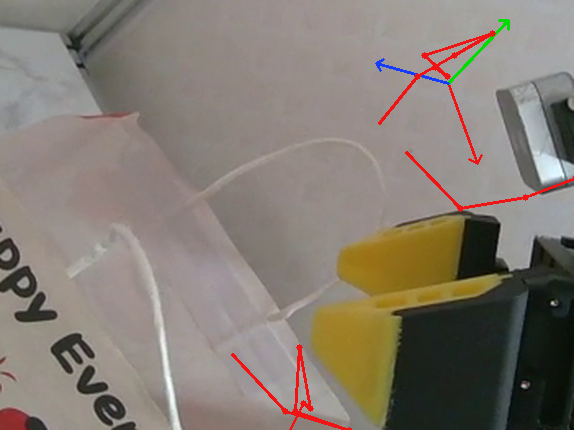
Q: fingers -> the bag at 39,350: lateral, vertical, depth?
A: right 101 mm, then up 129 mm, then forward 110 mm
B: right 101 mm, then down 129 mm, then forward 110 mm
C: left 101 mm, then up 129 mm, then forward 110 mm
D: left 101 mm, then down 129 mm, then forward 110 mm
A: D
